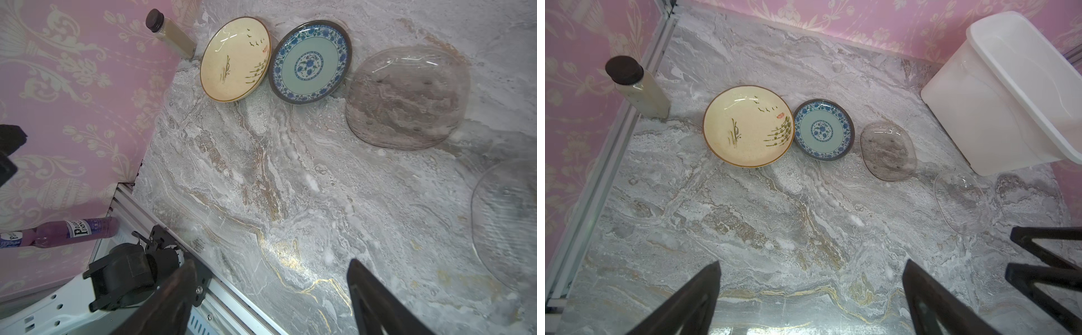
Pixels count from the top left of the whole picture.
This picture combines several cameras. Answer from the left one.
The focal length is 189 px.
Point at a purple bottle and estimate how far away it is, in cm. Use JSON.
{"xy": [58, 233], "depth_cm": 42.0}
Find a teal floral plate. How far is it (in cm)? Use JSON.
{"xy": [310, 60], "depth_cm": 35.3}
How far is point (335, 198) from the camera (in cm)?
30.6
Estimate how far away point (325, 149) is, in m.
0.32
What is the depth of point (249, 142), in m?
0.39
